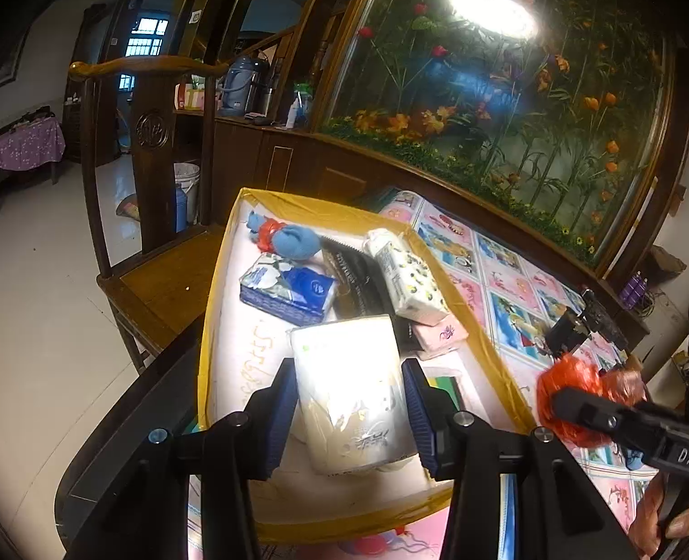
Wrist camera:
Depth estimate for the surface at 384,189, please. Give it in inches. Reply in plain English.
From where the picture was taken, the surface at 384,189 is about 26.2 inches away.
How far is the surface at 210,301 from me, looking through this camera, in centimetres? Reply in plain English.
Along the camera's viewing axis, the surface at 210,301 is 15.8 centimetres out.
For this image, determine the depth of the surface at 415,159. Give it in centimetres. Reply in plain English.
The surface at 415,159 lies at roughly 128.3 centimetres from the camera.
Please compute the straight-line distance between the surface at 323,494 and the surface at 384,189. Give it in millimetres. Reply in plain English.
The estimated distance from the surface at 384,189 to the surface at 323,494 is 655 millimetres.
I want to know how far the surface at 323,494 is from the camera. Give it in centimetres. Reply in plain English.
The z-distance from the camera to the surface at 323,494 is 12.5 centimetres.
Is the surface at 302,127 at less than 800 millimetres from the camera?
no
